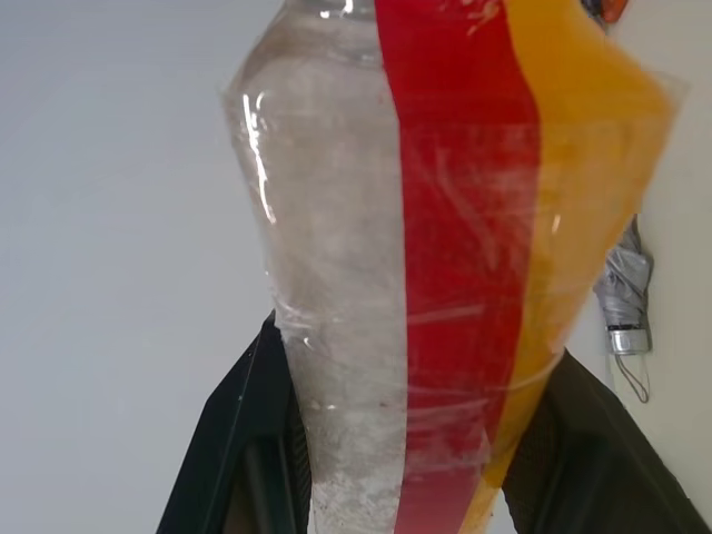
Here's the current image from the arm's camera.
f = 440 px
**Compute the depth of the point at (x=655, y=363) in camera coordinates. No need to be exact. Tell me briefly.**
Maybe 18 inches.

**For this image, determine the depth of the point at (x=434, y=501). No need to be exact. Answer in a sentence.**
Its depth is about 3 inches.

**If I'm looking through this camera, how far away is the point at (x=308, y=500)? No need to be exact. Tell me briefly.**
3 inches, roughly.

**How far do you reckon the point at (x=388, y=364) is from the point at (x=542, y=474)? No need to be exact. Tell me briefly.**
About 1 inch, straight-line.

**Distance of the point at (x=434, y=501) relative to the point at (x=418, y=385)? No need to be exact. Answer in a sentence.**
It comes to 1 inch.

